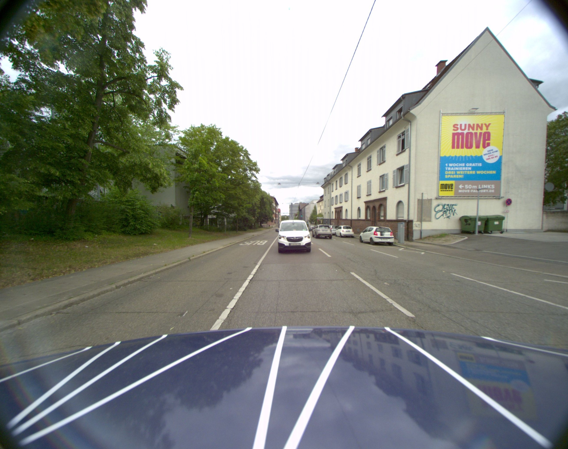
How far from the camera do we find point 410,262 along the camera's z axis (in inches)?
359

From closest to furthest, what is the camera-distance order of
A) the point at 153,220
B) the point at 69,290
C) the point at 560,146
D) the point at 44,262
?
1. the point at 69,290
2. the point at 44,262
3. the point at 153,220
4. the point at 560,146

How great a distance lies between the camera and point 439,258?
10520 mm

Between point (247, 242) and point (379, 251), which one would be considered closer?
point (379, 251)

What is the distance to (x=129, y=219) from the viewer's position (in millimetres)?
12283

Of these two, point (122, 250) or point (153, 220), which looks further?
point (153, 220)

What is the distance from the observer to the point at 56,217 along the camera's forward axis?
28.2ft

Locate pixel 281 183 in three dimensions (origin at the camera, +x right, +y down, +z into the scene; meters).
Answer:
(-0.50, -6.78, 31.24)

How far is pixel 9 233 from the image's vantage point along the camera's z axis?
7756mm

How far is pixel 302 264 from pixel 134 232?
11.2 metres

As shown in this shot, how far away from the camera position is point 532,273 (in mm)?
7132

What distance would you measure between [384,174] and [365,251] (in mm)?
12722

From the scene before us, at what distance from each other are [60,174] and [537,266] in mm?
18487

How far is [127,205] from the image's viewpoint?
1232 cm

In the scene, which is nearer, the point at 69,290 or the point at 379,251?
the point at 69,290

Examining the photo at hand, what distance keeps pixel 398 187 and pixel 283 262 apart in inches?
618

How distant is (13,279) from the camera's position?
16.8 ft

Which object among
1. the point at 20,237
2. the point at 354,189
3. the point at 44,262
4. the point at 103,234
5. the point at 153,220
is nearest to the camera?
the point at 44,262

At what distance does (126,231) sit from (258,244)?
8850 millimetres

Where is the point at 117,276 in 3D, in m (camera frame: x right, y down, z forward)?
(-5.21, 1.54, 6.21)

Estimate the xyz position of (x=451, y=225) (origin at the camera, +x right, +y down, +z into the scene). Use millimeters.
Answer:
(13654, -61, 16358)

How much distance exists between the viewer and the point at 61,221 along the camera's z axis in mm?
8521

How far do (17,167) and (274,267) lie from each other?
928cm
